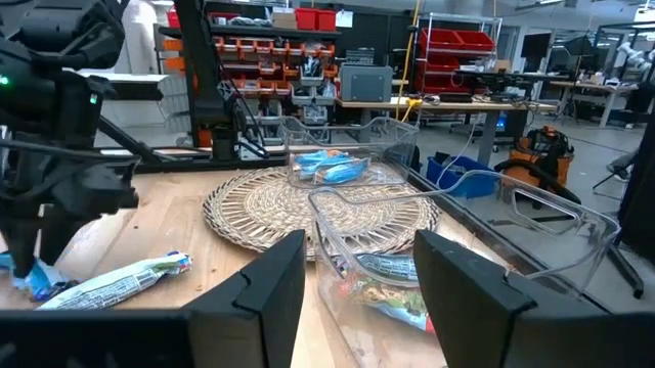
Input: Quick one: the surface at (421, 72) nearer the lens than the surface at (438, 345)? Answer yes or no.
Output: no
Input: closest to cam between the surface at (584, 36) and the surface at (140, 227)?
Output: surface at (140, 227)
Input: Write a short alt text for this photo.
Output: A robot's wrist view of a wooden table with clear bins, wrapped snacks and a round woven mat in a workshop.
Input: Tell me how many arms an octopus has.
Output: An octopus has eight arms.
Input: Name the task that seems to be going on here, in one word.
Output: Sorting
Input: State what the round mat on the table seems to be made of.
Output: The round mat seems to be made of a woven natural fiber, such as straw or wicker.
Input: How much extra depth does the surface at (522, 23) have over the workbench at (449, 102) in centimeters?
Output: 203
